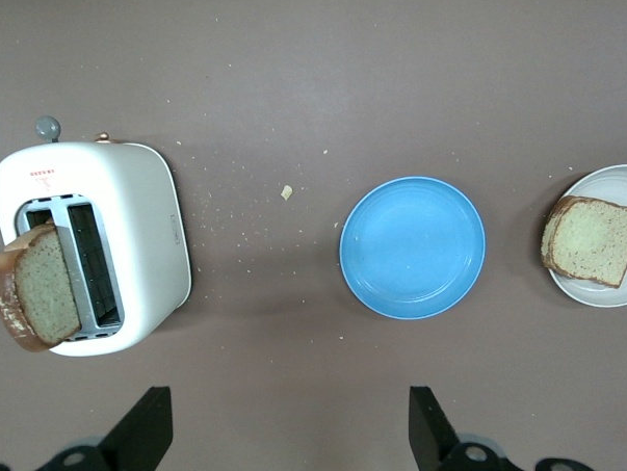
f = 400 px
Operator: depth of the spot at (484,225)
Options: 56.3 centimeters | 86.3 centimeters
Robot: 56.3 centimeters
Operator: What's the depth to the spot at (291,438)?
Options: 16.3 centimeters | 31.7 centimeters | 8.3 centimeters | 61.9 centimeters
Robot: 61.9 centimeters
Operator: From this vantage point, how far off is the spot at (444,145)?
Options: 29.8 centimeters | 54.3 centimeters
Robot: 54.3 centimeters
Operator: please estimate depth for the spot at (278,307)
Options: 18.7 centimeters | 58.3 centimeters | 10.6 centimeters | 33.0 centimeters
Robot: 58.3 centimeters
Operator: Please tell me the depth of the spot at (172,372) as seen from the camera.
Options: 29.0 centimeters | 124.0 centimeters | 60.0 centimeters | 256.4 centimeters
Robot: 60.0 centimeters
